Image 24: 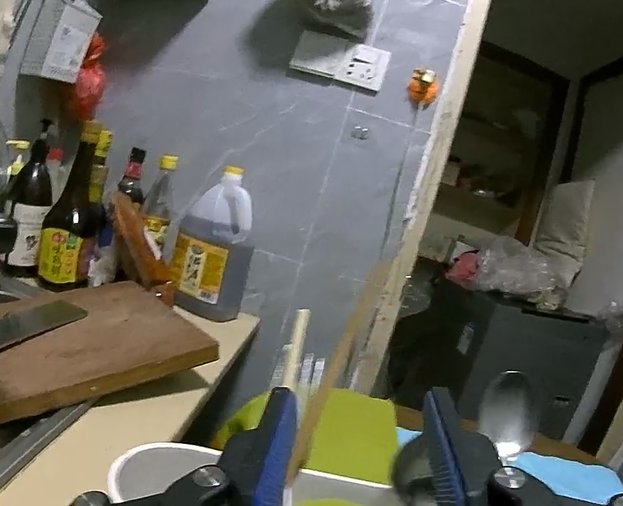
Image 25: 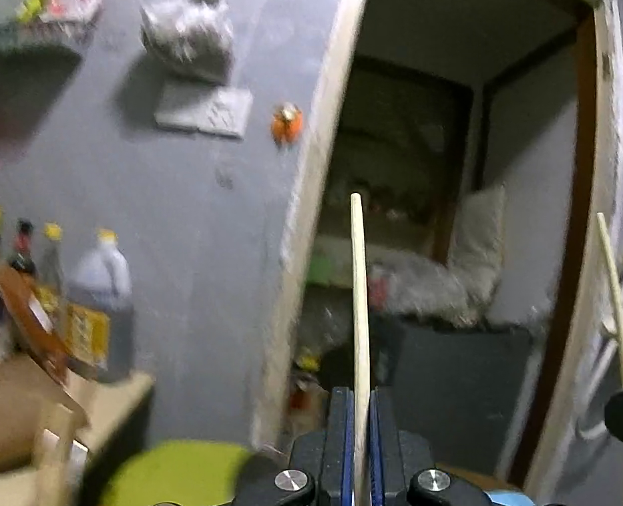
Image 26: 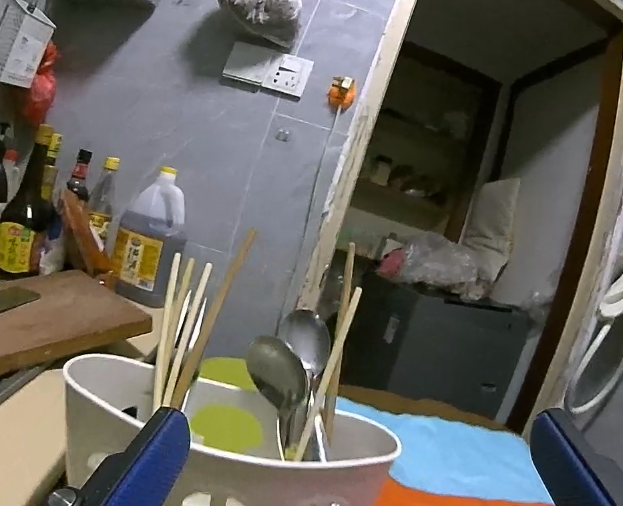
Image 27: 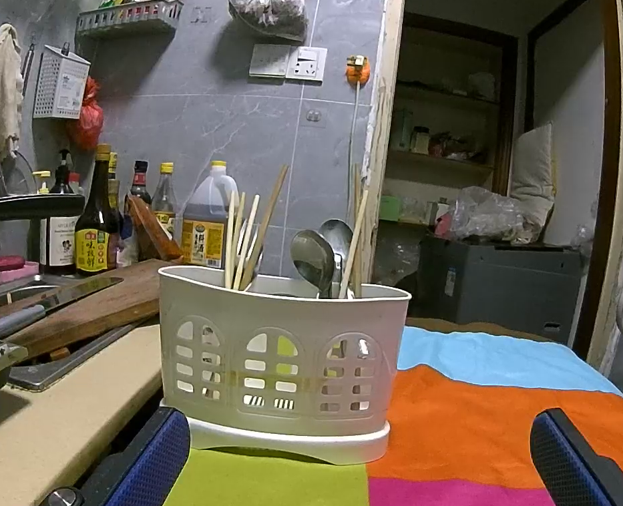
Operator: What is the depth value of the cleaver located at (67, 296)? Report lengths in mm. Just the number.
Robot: 547
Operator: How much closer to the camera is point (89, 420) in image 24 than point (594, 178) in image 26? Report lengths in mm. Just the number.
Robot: 664
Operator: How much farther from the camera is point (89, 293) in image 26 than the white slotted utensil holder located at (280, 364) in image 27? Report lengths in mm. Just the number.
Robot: 255
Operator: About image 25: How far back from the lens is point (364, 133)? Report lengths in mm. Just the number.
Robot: 2090
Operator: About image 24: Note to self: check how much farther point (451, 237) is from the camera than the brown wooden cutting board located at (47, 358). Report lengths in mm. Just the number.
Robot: 1656
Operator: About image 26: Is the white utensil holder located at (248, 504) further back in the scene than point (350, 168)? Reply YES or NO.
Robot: NO.
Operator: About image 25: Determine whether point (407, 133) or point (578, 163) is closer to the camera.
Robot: point (578, 163)
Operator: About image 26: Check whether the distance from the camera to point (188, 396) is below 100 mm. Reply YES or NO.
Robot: NO.
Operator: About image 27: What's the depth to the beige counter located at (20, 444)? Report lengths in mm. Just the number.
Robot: 219
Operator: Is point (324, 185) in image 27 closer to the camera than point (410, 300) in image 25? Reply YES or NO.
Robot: YES.
